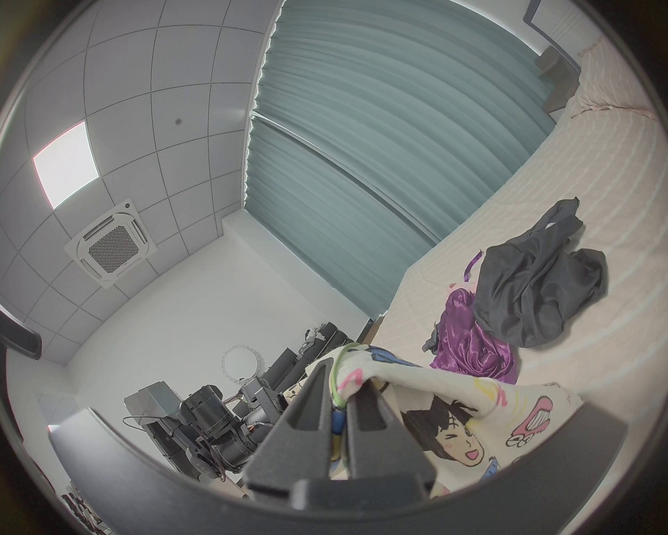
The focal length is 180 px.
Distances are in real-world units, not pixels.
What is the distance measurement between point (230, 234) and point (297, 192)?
4.974ft

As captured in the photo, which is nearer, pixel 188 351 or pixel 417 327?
pixel 417 327

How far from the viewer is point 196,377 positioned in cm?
168.1

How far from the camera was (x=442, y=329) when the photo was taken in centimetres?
44.0

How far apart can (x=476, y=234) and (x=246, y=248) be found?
284.4cm

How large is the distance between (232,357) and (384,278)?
2.189m

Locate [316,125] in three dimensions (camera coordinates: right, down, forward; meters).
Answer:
(-0.171, -1.344, 1.421)

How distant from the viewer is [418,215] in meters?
1.436

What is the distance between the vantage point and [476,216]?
86.1cm

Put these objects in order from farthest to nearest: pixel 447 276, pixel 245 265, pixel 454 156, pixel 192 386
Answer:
pixel 245 265
pixel 192 386
pixel 454 156
pixel 447 276

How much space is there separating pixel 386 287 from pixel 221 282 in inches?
93.50

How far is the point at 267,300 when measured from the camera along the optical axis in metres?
2.569

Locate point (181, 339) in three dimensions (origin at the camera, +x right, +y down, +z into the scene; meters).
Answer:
(-2.039, 0.954, 1.829)

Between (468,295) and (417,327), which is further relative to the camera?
(417,327)

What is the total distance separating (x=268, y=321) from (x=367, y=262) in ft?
5.273

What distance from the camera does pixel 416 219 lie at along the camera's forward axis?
1450 millimetres

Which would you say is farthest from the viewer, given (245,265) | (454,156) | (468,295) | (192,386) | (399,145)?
(245,265)

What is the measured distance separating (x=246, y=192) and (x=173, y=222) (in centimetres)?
123.0

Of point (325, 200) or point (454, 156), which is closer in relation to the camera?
point (454, 156)

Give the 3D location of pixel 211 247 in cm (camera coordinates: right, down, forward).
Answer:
(-210.2, -34.5, 266.6)

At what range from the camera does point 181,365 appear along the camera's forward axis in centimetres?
167.0

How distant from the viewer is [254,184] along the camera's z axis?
2.387 meters

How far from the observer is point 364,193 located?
1.604 metres
